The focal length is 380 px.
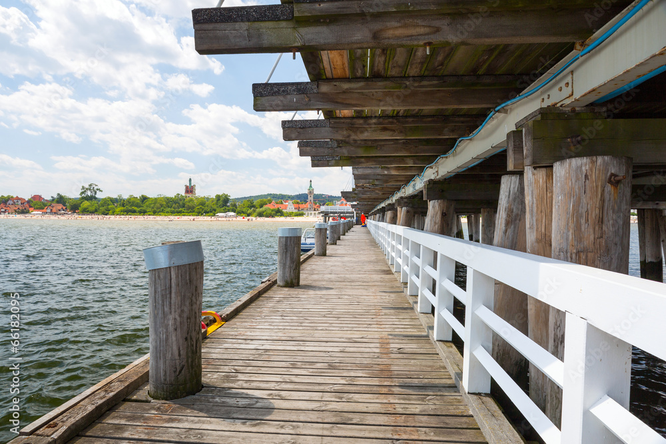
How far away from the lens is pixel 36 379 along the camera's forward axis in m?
6.11

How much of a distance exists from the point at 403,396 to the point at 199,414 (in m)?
1.44

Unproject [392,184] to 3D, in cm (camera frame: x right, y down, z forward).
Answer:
(224, -142, 1414)

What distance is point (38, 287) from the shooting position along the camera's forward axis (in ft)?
47.7

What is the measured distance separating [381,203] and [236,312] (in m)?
24.6

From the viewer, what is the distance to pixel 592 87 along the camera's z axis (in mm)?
2818

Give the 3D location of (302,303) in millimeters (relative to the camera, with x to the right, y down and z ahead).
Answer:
(-471, 1247, 5734)

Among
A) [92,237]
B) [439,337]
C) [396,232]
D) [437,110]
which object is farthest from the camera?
[92,237]

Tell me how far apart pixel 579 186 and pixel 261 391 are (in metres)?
2.81

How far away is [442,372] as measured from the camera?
3.20 m

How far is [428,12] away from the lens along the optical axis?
2.85m

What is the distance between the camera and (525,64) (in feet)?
13.0

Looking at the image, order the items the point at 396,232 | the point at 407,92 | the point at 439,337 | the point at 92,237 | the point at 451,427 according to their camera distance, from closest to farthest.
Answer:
the point at 451,427 < the point at 439,337 < the point at 407,92 < the point at 396,232 < the point at 92,237

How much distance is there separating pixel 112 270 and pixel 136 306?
32.1 ft

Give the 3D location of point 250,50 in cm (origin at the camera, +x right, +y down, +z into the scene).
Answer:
(-66, -137, 301)

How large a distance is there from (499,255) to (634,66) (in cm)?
155

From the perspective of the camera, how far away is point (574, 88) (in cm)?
306

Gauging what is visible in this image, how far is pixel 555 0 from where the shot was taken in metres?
2.73

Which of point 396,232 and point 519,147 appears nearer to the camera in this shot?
point 519,147

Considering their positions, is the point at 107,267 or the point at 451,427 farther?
the point at 107,267

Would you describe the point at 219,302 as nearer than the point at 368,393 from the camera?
No

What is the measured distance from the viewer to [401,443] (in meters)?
2.22

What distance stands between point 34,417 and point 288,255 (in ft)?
13.4
